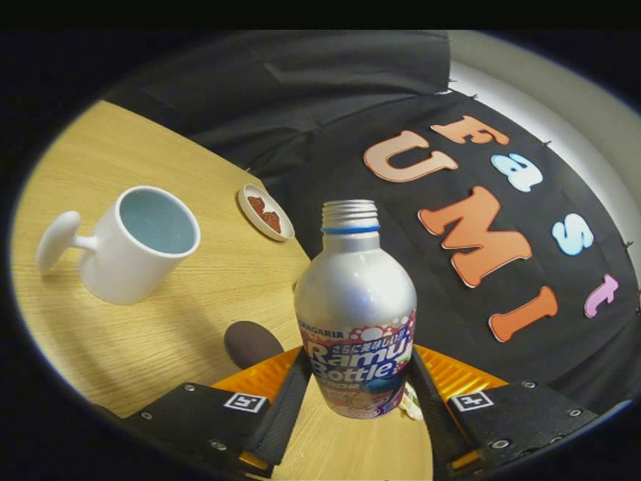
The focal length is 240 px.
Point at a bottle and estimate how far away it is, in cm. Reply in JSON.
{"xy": [354, 291], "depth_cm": 10.4}
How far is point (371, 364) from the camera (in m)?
0.112
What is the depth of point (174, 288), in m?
0.214
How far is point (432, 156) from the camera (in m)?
0.731
